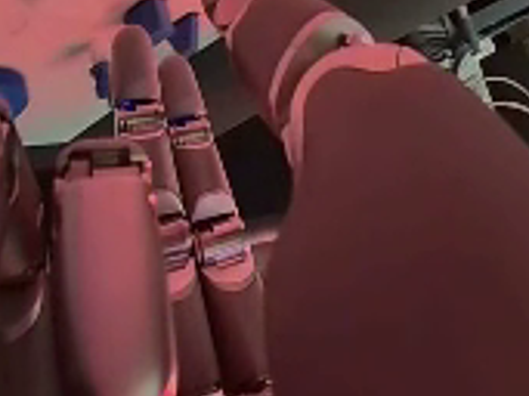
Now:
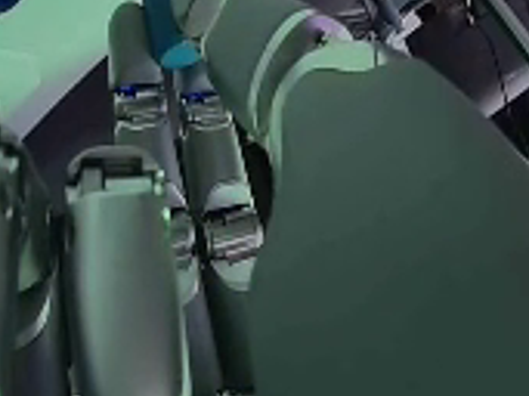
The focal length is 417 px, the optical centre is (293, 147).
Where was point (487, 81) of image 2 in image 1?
out of view
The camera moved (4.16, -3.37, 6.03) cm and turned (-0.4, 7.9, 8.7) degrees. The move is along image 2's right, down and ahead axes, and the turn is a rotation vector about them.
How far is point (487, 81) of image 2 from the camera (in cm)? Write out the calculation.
Same point in image 1: out of view, so can't triangulate
Depth by eye ≈ 134.5 cm
